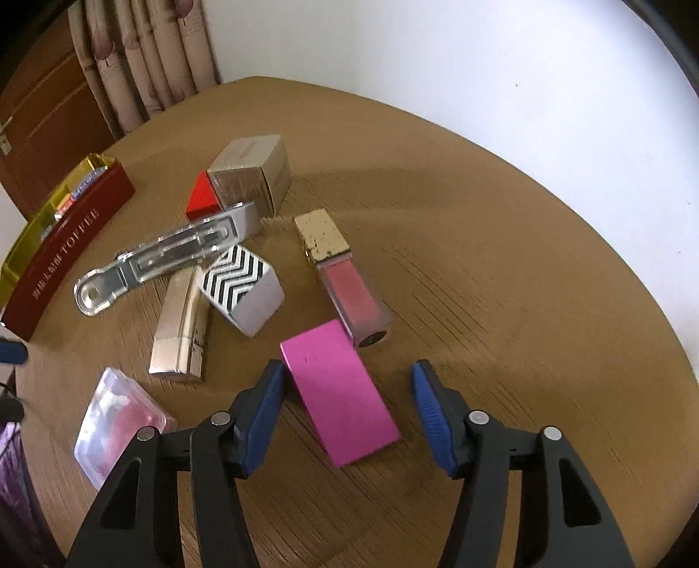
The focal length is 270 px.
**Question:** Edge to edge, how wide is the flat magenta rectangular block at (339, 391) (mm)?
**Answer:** 31 mm

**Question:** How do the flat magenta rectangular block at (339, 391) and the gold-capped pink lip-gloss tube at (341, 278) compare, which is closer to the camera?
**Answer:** the flat magenta rectangular block

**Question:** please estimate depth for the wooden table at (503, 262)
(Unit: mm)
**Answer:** 161 mm

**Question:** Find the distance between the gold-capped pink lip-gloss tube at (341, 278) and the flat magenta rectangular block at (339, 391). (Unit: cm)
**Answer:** 5.4 cm

